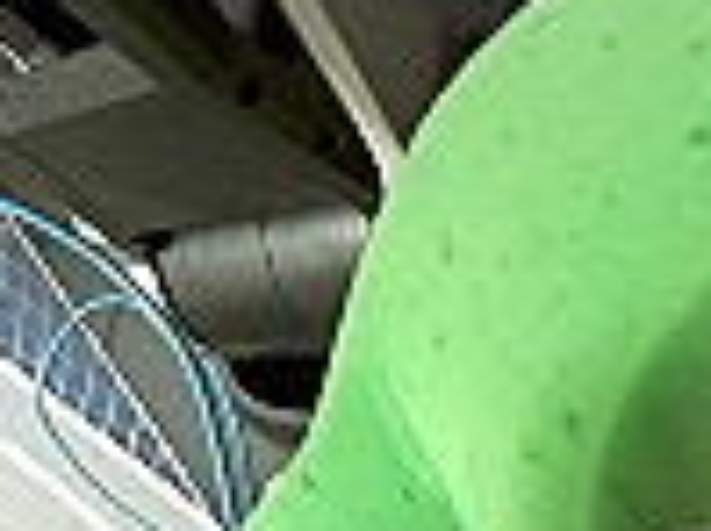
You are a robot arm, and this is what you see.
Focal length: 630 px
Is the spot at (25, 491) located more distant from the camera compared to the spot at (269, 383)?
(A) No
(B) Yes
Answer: (B) Yes
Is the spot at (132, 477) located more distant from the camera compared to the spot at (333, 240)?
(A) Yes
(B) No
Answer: (A) Yes
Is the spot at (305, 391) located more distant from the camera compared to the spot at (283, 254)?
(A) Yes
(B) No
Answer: (A) Yes
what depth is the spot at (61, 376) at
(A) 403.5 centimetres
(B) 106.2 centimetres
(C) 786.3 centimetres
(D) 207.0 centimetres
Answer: (B) 106.2 centimetres
